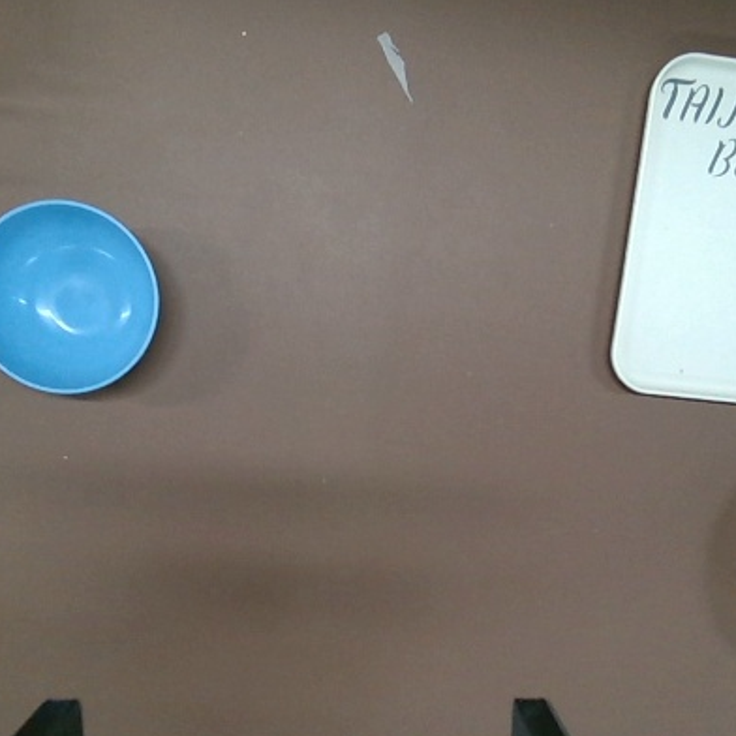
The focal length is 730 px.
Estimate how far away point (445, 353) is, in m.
0.589
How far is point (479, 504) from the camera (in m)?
0.608
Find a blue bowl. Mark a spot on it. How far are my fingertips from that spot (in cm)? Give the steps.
Where the fingertips would meet: at (300, 715), depth ≈ 16.4 cm
Blue bowl: at (62, 299), depth ≈ 55.0 cm
Ahead = object depth − fingertip depth = 55.0 − 16.4 = 38.6 cm
Right of the fingertips ≈ -20.5 cm
Down from the fingertips ≈ -16.9 cm
Distance = √(ahead² + right² + down²) = √(38.6² + (-20.5)² + (-16.9)²) = 46.9 cm
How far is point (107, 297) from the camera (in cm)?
55.2
